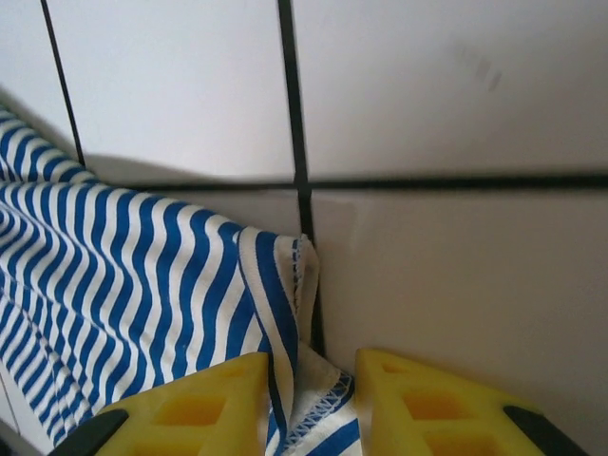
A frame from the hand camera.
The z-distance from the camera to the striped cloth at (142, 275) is 12.7 cm.
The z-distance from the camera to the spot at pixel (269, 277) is 8.8 cm.
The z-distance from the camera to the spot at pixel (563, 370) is 6.9 cm.
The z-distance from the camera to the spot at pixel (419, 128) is 7.2 cm.
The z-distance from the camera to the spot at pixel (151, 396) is 6.9 cm.
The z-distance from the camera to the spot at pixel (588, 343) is 6.6 cm.
